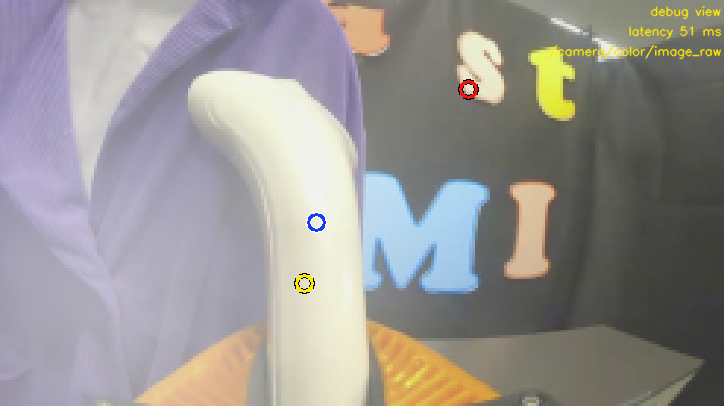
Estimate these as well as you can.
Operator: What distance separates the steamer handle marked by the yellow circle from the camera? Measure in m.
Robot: 0.116
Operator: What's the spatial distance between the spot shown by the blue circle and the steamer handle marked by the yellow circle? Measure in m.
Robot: 0.023
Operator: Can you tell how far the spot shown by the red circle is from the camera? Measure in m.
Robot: 0.908
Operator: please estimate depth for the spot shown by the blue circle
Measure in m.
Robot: 0.122
